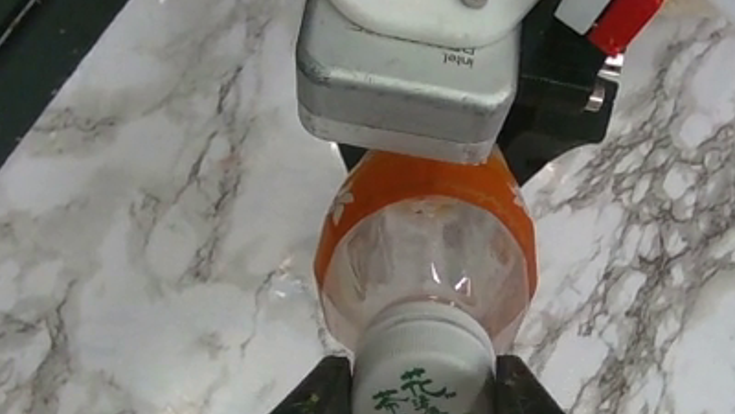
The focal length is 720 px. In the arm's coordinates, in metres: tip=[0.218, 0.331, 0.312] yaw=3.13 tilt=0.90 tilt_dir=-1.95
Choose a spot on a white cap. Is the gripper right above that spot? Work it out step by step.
White cap: at (421, 394)
Going straight down, the gripper lands at: (423, 375)
Error right in the image ≈ -0.003 m
Error up in the image ≈ -0.003 m
Image right, in the arm's axes = (cos(yaw), sin(yaw)) = (cos(3.13), sin(3.13)) = (-1.000, 0.012)
Image up, in the arm's axes = (-sin(yaw), cos(yaw)) = (-0.012, -1.000)
Move = error right · image right + error up · image up = -0.003 · (-1.000, 0.012) + (-0.003) · (-0.012, -1.000) = (0.003, 0.003) m
Target = tip + move = (0.218, 0.331) + (0.003, 0.003) = (0.221, 0.334) m
Length of the move = √(0.003² + 0.003²) = 0.004 m
Lined up (within 0.02 m)? 0.004 < 0.02, so yes
